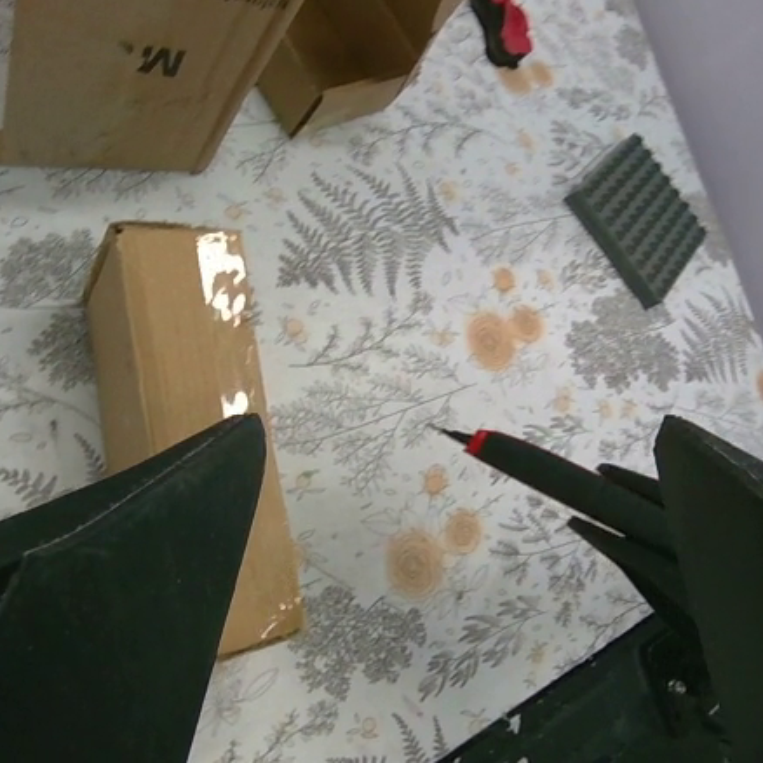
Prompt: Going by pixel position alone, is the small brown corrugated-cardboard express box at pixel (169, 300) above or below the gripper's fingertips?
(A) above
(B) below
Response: A

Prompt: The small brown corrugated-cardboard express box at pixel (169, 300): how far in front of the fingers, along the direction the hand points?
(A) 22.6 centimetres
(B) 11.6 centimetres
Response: B

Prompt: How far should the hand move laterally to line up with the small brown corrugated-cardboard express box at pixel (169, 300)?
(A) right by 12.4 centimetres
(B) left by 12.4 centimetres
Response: B

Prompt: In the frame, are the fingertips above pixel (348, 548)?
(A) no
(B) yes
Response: B

